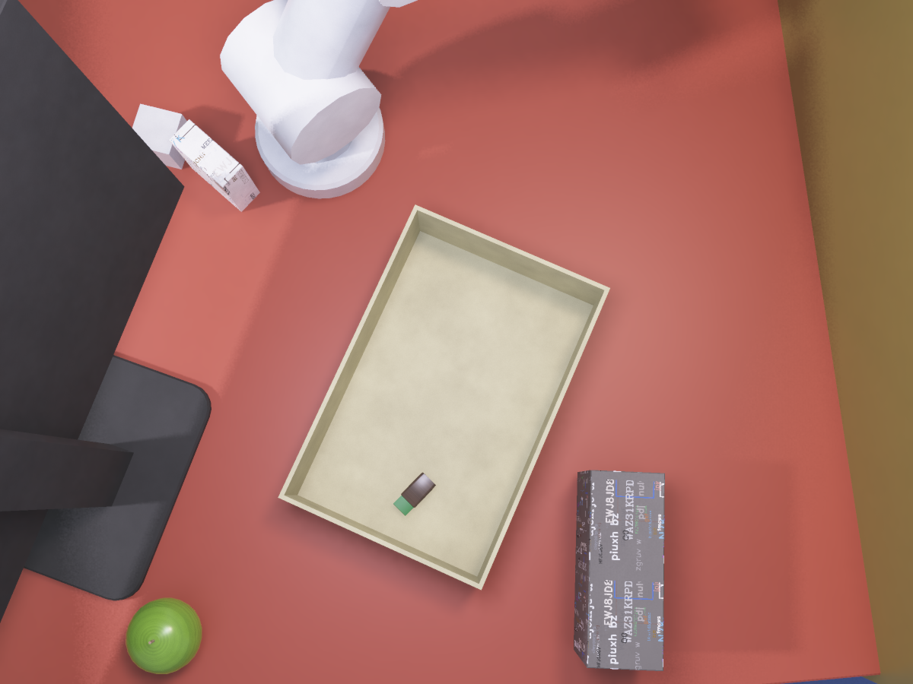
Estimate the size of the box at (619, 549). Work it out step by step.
Physical size ≈ 16.8 cm
Endpoints: (618, 669), (621, 471)
Size in the image = √((621 - 618)² + (669 - 471)²) = 198 px
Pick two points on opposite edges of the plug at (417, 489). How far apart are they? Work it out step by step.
Physical size ≈ 4.2 cm
Endpoints: (399, 509), (429, 478)
Size in the image = √((429 - 399)² + (509 - 478)²) = 43 px
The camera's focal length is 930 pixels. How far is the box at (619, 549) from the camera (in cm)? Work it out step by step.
Distance = focal length · physical size / size in the image = 930 · 16.8 / 198 = 78.9 cm
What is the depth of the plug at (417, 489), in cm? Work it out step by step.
Distance = focal length · physical size / size in the image = 930 · 4.2 / 43 = 90.8 cm
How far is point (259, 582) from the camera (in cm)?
89.7
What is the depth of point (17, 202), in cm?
61.2
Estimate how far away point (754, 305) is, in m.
0.94
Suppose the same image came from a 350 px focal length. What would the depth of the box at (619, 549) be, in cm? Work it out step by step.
Distance = focal length · physical size / size in the image = 350 · 16.8 / 198 = 29.7 cm
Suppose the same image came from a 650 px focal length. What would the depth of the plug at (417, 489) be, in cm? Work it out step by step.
Distance = focal length · physical size / size in the image = 650 · 4.2 / 43 = 63.5 cm
